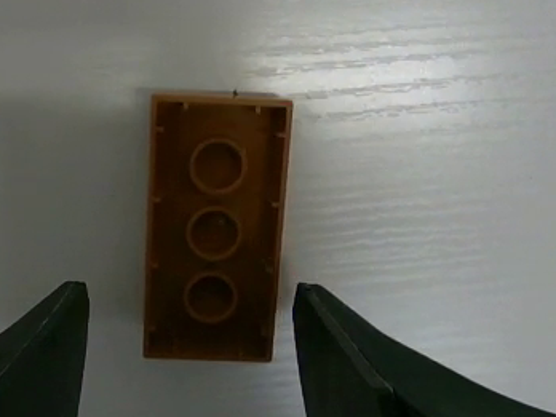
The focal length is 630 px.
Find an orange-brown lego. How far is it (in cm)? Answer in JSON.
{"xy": [219, 147], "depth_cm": 14.5}
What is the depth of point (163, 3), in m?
0.145
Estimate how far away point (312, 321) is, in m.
0.123
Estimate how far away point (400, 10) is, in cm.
14.6
